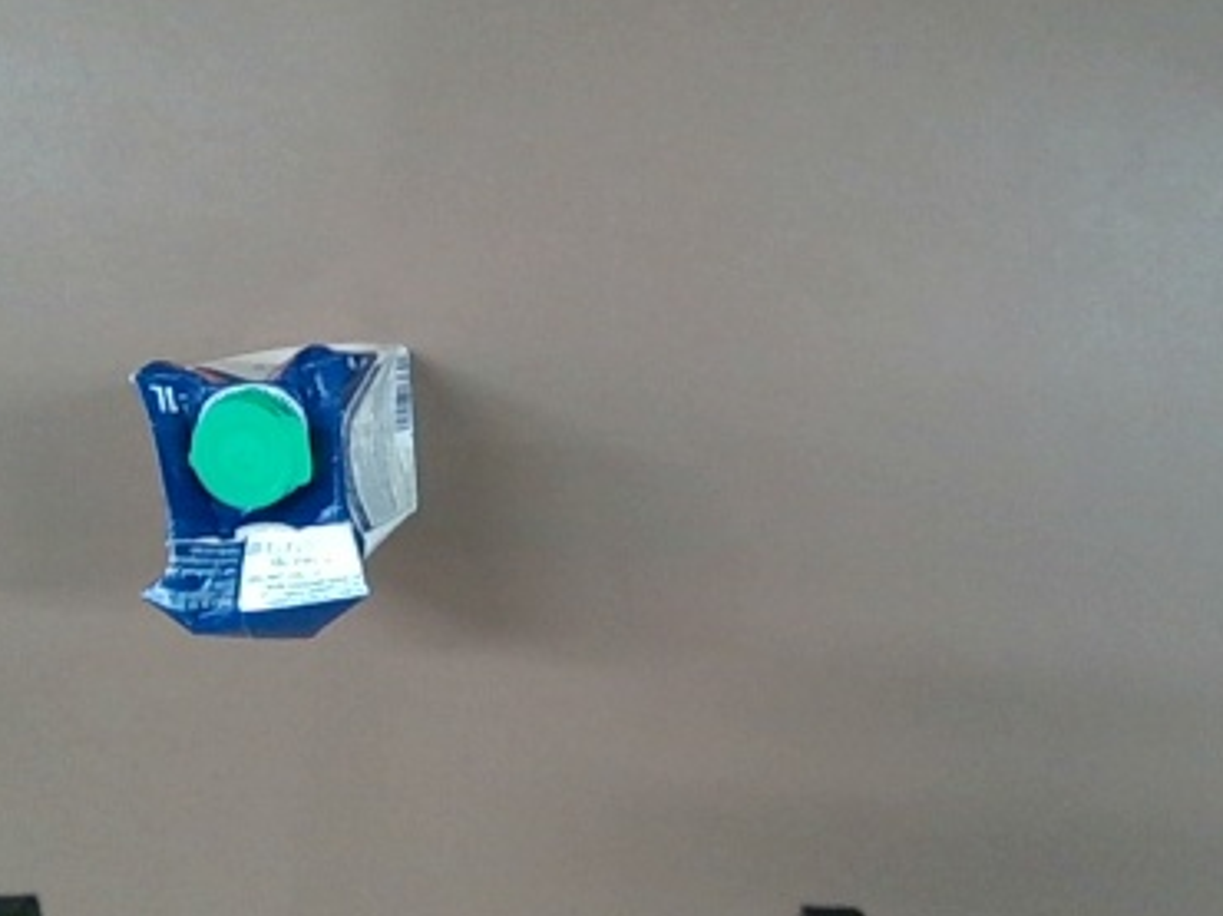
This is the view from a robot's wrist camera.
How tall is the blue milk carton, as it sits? about 8.0 inches
